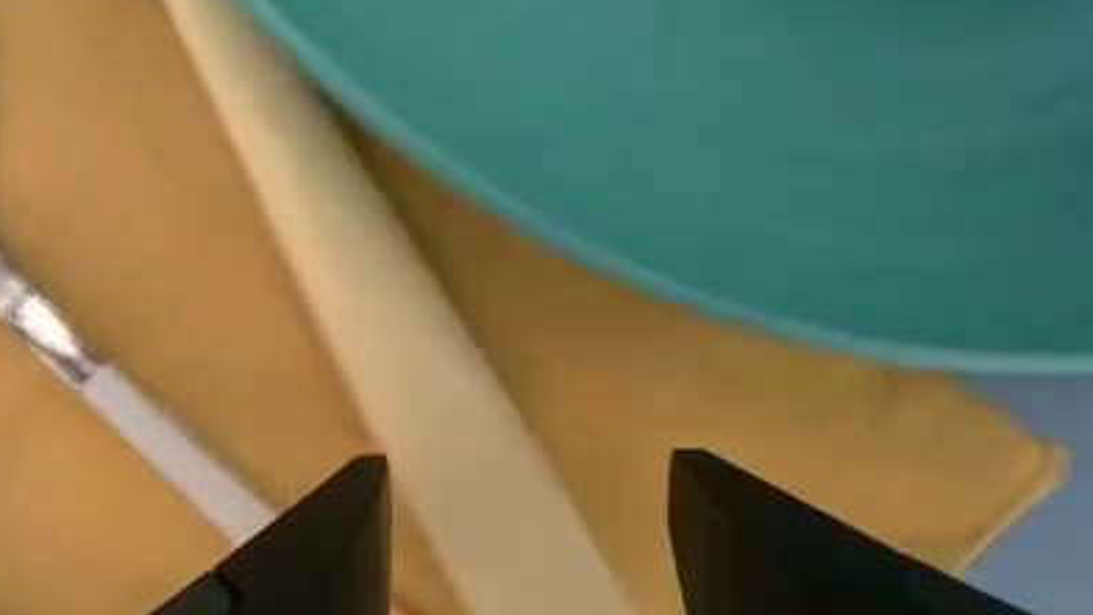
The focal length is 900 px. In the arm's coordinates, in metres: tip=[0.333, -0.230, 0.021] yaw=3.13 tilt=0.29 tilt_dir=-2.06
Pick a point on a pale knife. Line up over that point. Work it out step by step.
Pale knife: pixel (379, 374)
Going straight down, the gripper lands at: (517, 475)
Gap right in the image ≈ -0.017 m
Gap up in the image ≈ 0.013 m
Image right, in the arm's axes = (cos(yaw), sin(yaw)) = (cos(3.13), sin(3.13)) = (-1.000, 0.012)
Image up, in the arm's axes = (-sin(yaw), cos(yaw)) = (-0.012, -1.000)
Move = gap right * image right + gap up * image up = -0.017 * (-1.000, 0.012) + 0.013 * (-0.012, -1.000) = (0.017, -0.013) m
New position = tip + move = (0.333, -0.230) + (0.017, -0.013) = (0.350, -0.243) m
Distance to move = sqrt(0.017^2 + (-0.013)^2) = 0.021 m
Lined up before moving (within 0.02 m)? 0.021 >= 0.02, so no
